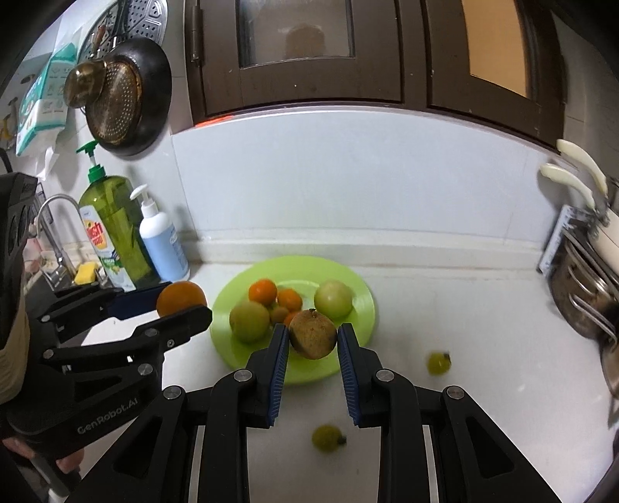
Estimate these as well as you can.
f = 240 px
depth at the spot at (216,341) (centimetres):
26.5
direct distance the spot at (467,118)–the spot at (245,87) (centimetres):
37.2
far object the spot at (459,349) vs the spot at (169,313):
spot at (459,349)
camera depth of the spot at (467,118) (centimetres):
28.0
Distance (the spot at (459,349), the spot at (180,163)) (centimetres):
49.7
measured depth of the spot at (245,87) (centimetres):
29.9
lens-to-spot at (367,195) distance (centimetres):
33.6
